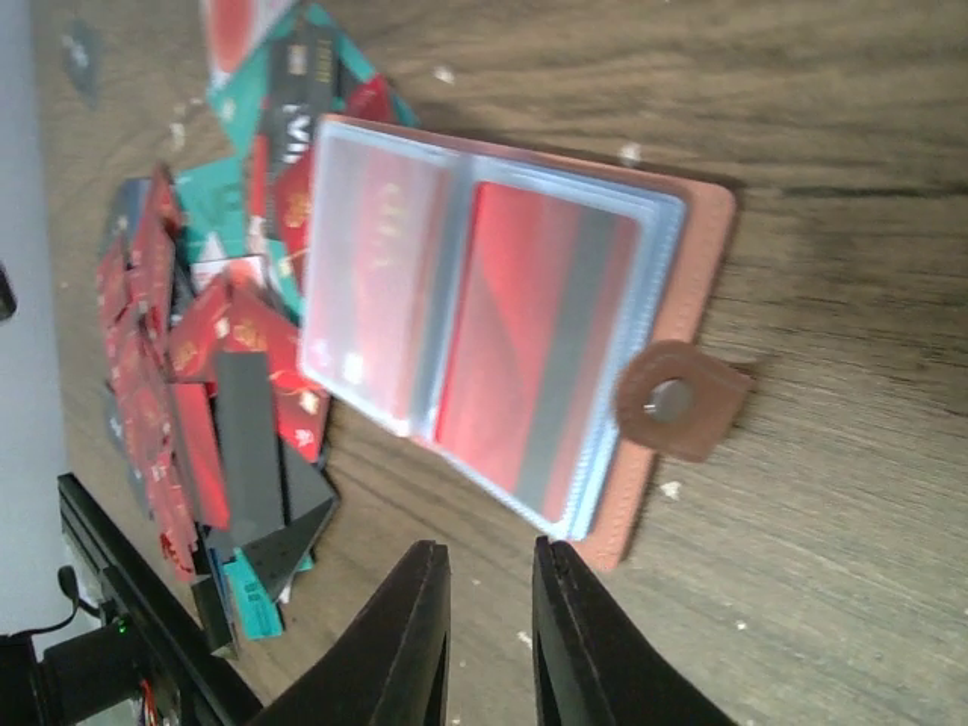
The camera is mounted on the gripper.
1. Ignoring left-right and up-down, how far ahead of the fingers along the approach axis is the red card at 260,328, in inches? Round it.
Projected onto the approach axis, the distance from the fingertips to the red card at 260,328 comes to 7 inches.
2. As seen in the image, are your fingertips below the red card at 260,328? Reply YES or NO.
YES.
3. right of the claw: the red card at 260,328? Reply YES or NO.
NO
